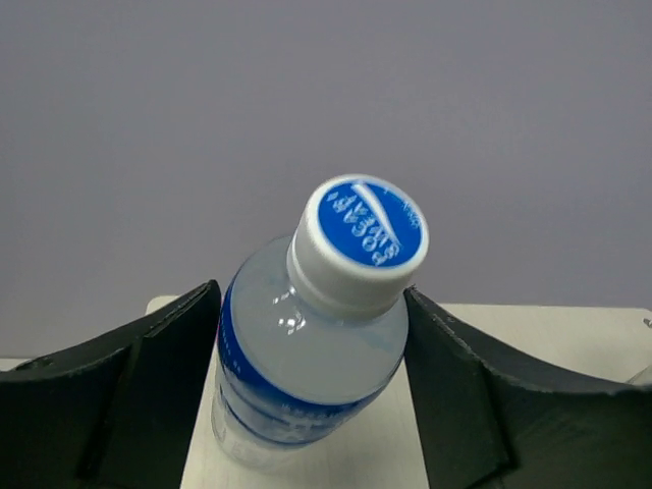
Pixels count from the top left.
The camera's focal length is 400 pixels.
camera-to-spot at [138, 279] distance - 49.8 cm
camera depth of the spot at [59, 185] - 39.1 cm
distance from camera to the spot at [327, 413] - 11.9 cm
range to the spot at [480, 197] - 44.3 cm
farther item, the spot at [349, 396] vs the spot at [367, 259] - the spot at [349, 396]
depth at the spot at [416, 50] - 32.7 cm
